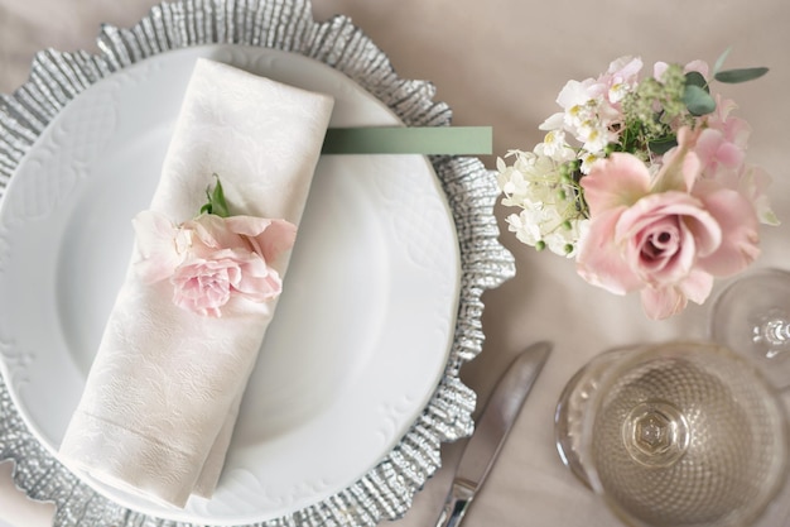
What size is the white folded napkin at pixel (181,348) along its longest edge?
roughly 27.0 cm
is the white folded napkin at pixel (181,348) thinner than 4 cm across
Yes or no?
no
Determine whether the floral arrangement at pixel (644,182) is wider than 20 cm. Yes or no?
no
